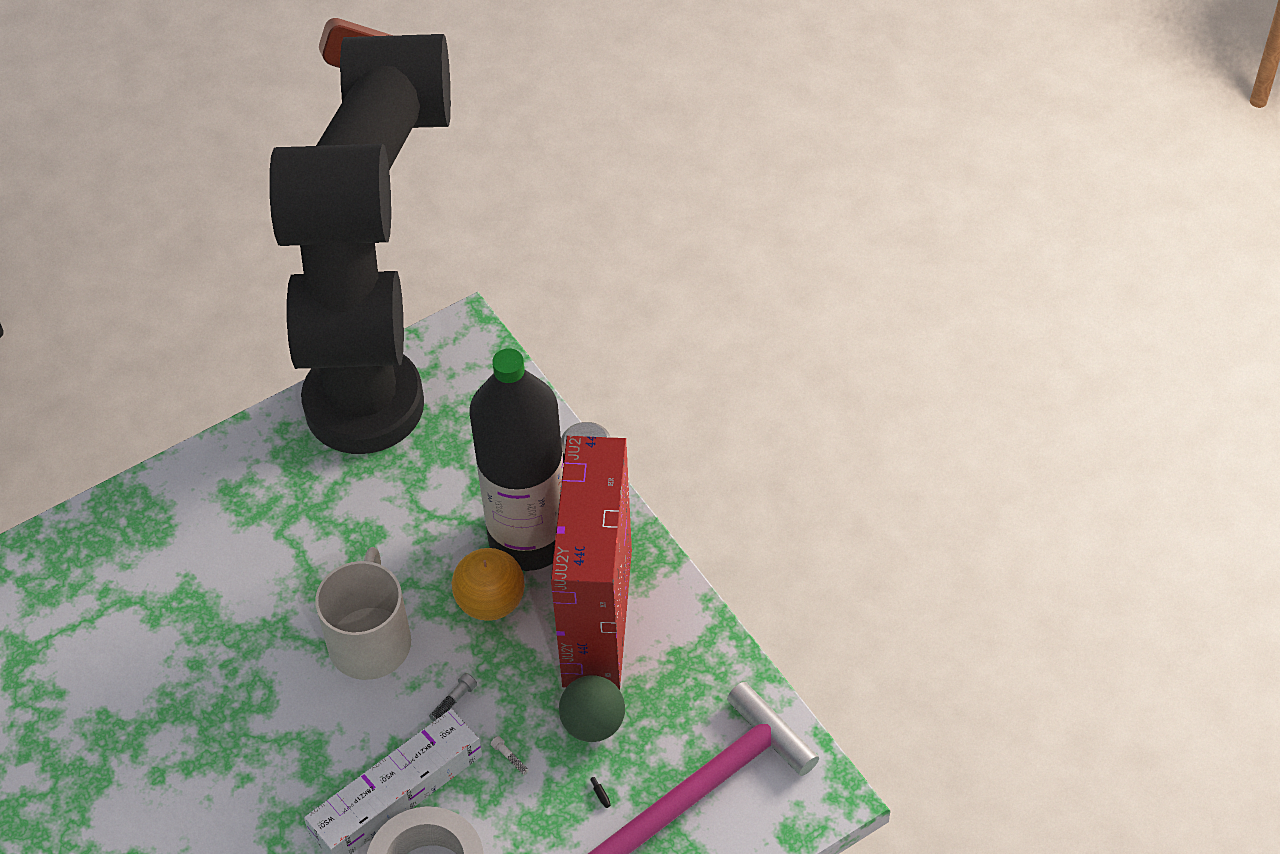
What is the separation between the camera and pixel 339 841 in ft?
6.979

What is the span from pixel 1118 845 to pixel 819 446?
727 millimetres

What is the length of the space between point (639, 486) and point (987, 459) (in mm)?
506

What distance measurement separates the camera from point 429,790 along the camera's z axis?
218.8cm

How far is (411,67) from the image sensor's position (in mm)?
2399

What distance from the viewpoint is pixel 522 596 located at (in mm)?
2299

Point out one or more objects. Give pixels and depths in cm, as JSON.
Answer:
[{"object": "plug", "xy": [600, 793], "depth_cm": 218.3}, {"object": "box", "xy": [394, 785], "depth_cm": 216.1}]

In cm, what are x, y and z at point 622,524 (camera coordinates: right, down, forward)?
(-1.7, 9.7, 218.8)

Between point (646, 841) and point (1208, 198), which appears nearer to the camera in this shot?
point (646, 841)

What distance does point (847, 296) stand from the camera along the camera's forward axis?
3.376m

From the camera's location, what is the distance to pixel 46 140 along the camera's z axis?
360.7cm

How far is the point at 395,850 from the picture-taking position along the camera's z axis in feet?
6.999

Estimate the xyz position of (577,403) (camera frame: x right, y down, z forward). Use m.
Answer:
(-0.093, -0.035, 3.269)

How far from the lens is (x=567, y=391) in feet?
10.768

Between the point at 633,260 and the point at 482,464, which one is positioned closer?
the point at 482,464

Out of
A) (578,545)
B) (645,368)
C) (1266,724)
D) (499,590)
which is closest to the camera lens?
(578,545)

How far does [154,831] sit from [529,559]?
1.547ft

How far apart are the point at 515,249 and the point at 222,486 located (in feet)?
3.654
